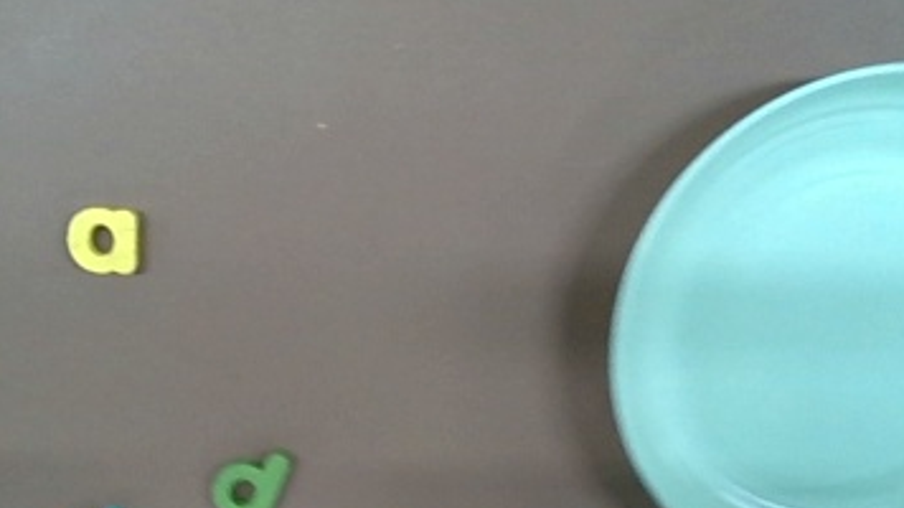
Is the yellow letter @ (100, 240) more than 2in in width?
Nope
